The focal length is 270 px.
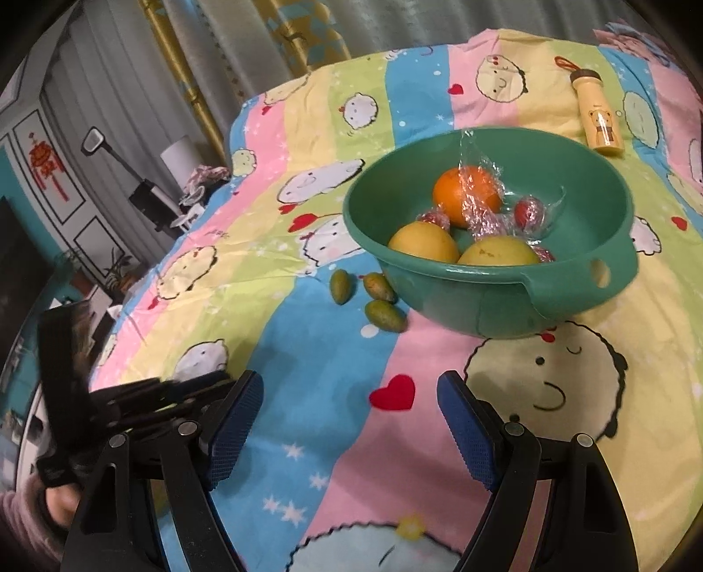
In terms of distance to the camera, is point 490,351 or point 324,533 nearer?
point 324,533

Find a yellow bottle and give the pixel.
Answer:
[598,126]

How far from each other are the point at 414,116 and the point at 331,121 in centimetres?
17.1

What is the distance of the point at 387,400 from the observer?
0.500 feet

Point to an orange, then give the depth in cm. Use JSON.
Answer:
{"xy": [461, 193], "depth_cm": 18.9}

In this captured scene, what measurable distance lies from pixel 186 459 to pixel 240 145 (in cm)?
71.5

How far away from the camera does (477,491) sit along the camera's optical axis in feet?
0.313

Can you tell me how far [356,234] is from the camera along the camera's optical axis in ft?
0.477

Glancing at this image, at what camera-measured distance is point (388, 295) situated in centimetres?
19.9

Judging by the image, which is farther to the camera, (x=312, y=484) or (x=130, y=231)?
(x=130, y=231)

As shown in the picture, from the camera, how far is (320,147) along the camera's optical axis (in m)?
0.509

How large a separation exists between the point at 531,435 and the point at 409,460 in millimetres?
74

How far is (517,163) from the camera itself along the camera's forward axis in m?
0.194

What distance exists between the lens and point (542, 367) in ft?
0.403

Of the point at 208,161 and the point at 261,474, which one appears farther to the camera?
the point at 208,161

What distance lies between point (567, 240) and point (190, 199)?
2.813 feet

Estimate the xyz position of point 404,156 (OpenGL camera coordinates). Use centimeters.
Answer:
(5.1, 13.3, -22.2)

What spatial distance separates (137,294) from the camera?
0.428 m

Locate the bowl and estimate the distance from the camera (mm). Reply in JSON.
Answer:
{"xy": [483, 276], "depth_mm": 94}

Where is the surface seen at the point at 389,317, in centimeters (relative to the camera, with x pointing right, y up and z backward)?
(2.7, -1.1, -18.2)
